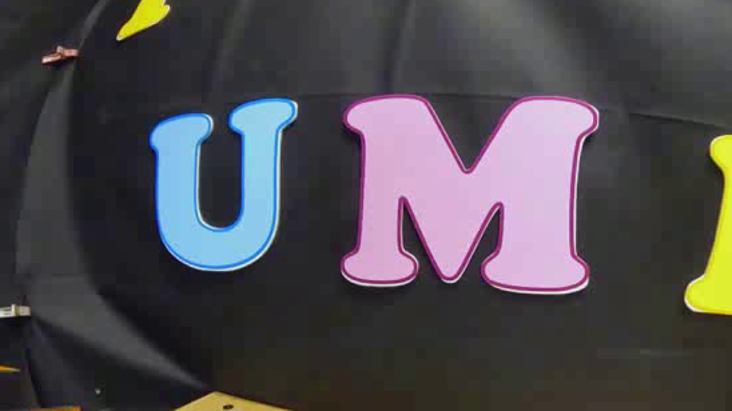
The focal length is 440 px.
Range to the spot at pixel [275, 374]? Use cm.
About 69.3 cm.
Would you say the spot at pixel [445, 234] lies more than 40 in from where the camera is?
No.
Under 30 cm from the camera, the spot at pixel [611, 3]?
No.
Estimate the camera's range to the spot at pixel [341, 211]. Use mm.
About 641 mm.
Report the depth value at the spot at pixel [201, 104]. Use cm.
About 71.4 cm.
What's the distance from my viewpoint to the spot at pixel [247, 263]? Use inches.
About 26.8 in.
